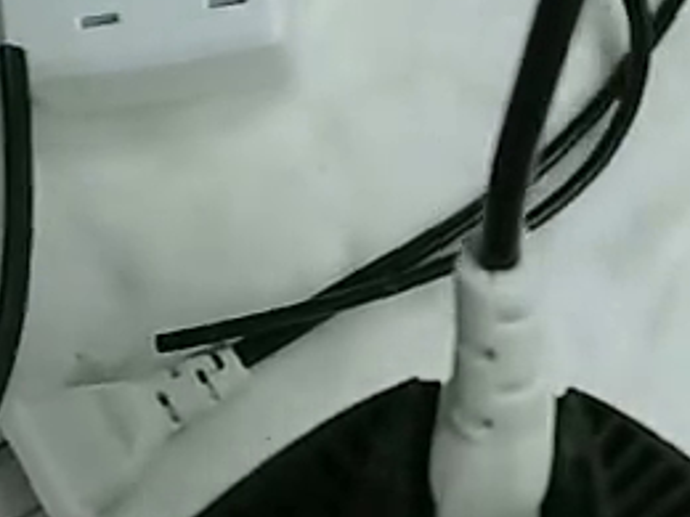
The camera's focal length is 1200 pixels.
The camera sees the point at <155, 414> at a depth of 21 cm.
Of the point at <306, 459> and the point at <314, 221>, the more remote from the camera is the point at <314, 221>.
The point at <3, 184> has a depth from the camera of 22 cm.
Relative to the camera, the point at <463, 393> sits at a depth of 12 cm.
Measured from the camera, the point at <412, 391> is 13 cm away.
The distance from the camera to the point at <428, 144> is 22 cm.
